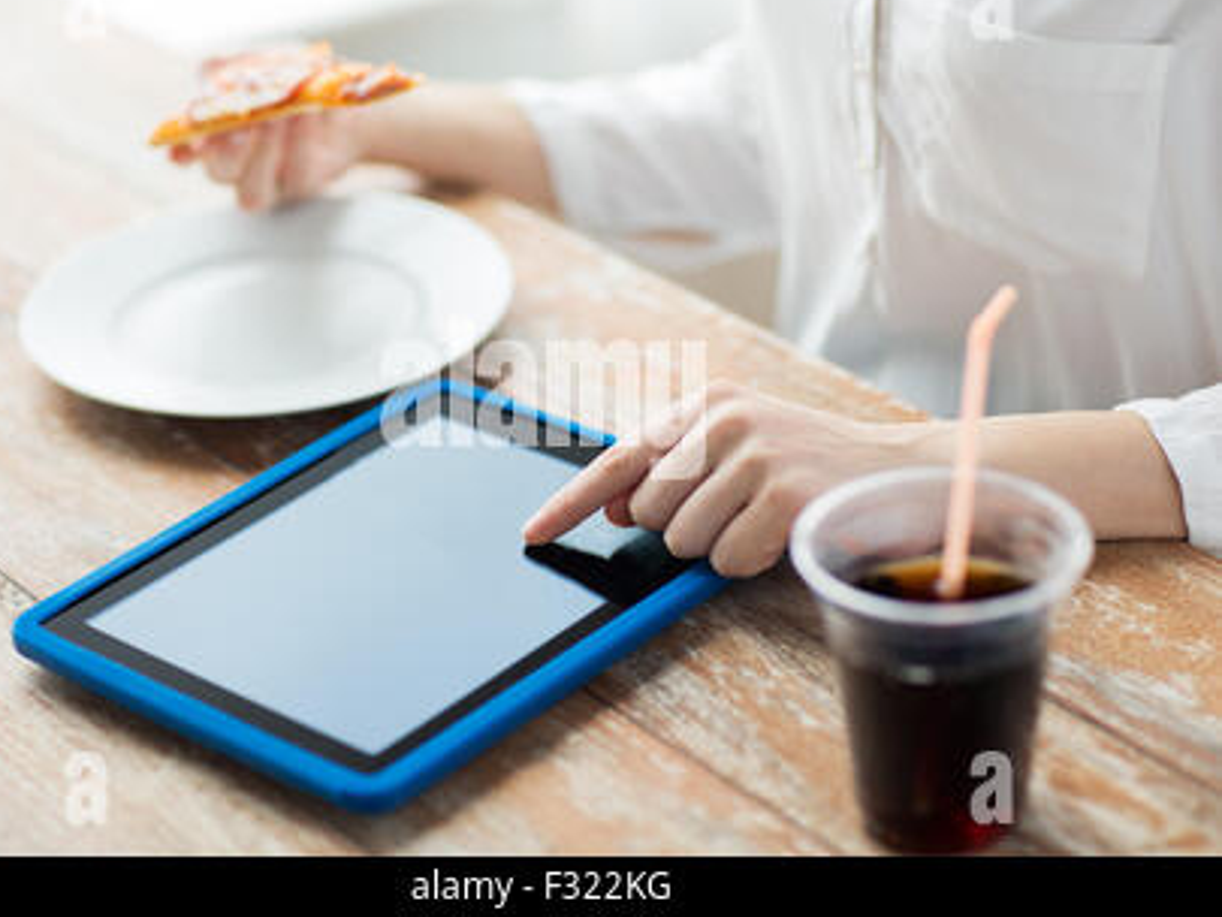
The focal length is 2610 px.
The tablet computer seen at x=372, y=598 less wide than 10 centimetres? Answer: No.
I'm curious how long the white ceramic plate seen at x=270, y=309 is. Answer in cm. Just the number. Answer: 25.8
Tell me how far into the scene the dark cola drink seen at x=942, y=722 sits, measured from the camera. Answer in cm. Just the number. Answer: 90.5
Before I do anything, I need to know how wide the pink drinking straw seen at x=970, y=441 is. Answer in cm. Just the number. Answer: 0.6
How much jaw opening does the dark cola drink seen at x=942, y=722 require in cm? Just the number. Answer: 6.5
